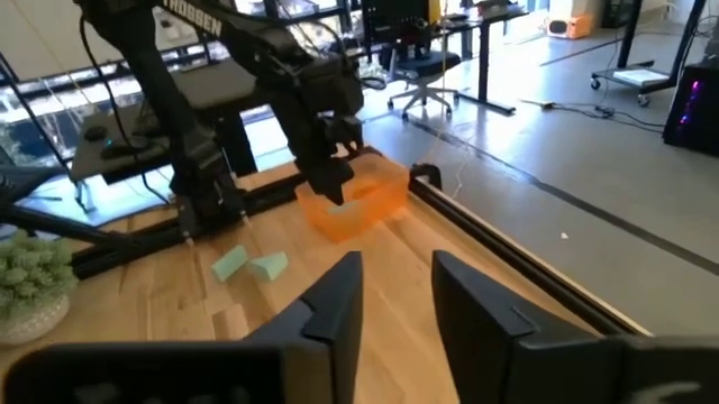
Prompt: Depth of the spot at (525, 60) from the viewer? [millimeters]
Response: 4142 mm

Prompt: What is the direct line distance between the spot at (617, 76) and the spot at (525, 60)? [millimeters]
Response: 1386 mm

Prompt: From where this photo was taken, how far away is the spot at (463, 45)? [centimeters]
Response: 379.3 cm

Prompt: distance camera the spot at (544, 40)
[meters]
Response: 4.653 m

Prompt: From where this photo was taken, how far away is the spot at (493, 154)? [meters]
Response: 2.610 m

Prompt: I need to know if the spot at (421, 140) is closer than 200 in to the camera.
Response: yes

